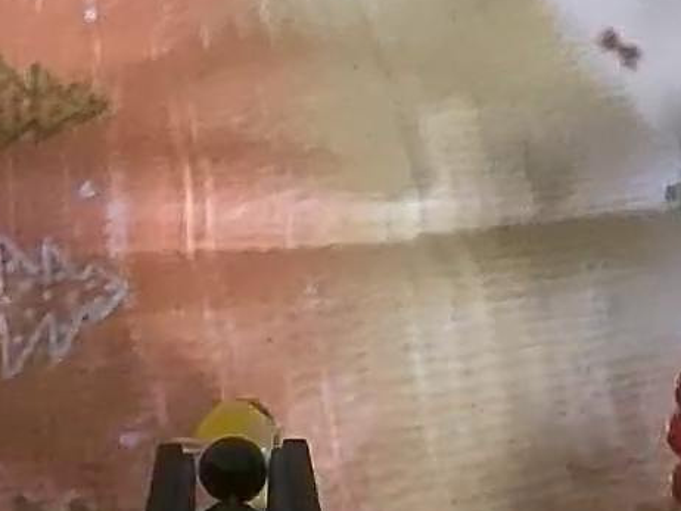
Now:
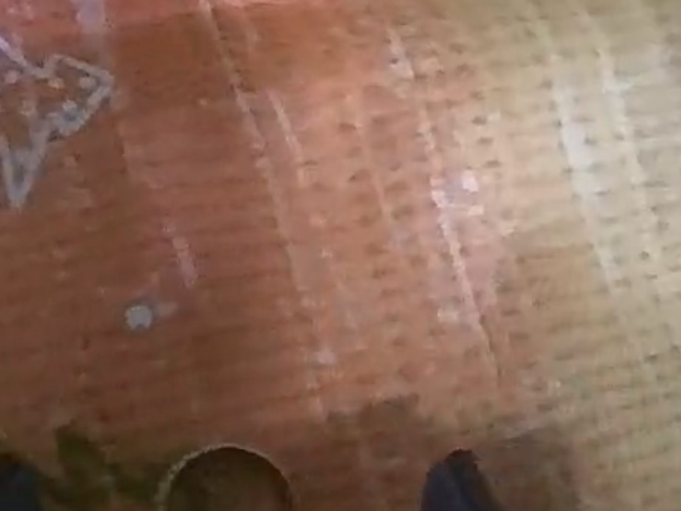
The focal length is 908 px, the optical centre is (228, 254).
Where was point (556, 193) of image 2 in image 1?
[402, 392]
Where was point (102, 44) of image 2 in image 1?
[122, 263]
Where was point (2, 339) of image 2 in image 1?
[39, 441]
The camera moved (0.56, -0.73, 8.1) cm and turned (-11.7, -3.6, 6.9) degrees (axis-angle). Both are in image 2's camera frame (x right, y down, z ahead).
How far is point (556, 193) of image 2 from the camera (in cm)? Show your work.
Match in image 1: (402, 392)
Lens distortion: too large to triangulate
Estimated depth ≈ 13.8 cm
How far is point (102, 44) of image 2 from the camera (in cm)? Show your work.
Match in image 1: (122, 263)
Lens distortion: small
Corrected for the turn = (122, 263) rotated by (11.7, 3.6, -6.9) degrees = (169, 86)
Disparity in x = 169 − 102 = 67 px
Pixels from centre = 169 − 228 = -59 px
Depth = (focal length × move right − pixels from centre × move ahead) ÷ disparity = (908 × 0.56 − (-59) × 8.1) ÷ 67 = (508.48 − (-477.9)) ÷ 67 = 986.38 ÷ 67 = 14.7 cm
